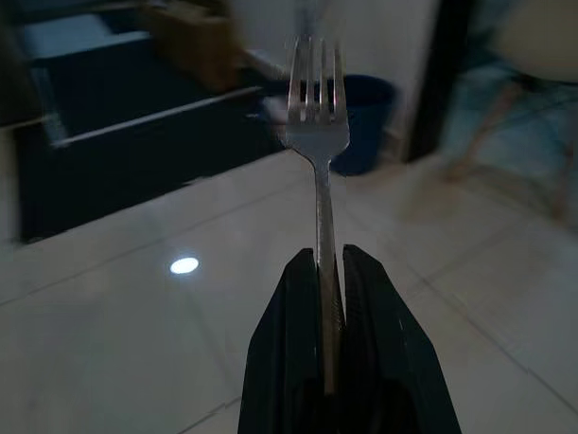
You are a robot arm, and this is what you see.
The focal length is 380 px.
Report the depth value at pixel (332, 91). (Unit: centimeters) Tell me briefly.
Estimated at 15.0 cm.
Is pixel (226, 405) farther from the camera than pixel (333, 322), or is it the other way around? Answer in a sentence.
Pixel (226, 405) is deeper.
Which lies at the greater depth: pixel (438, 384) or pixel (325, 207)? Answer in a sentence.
The more distant is pixel (325, 207).
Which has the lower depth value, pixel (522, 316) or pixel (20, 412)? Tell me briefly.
Should be pixel (20, 412).
